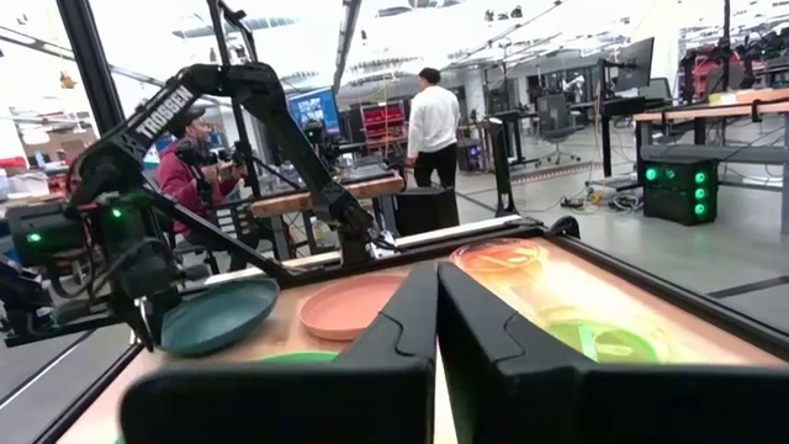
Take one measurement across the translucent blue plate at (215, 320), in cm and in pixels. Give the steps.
Real size ≈ 19.9 cm
Edge pixels: (160, 347), (279, 287)
Size in pixels = sqrt((279 - 160)^2 + (347 - 287)^2) = 133 px
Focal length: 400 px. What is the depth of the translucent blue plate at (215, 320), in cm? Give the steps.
Depth = focal length * real size / size in pixels = 400 * 19.9 / 133 = 59.8 cm
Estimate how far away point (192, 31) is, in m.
4.509
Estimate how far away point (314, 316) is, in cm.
62.6
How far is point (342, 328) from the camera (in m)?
0.537
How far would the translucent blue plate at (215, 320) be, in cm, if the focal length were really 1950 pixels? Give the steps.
Depth = focal length * real size / size in pixels = 1950 * 19.9 / 133 = 291.8 cm
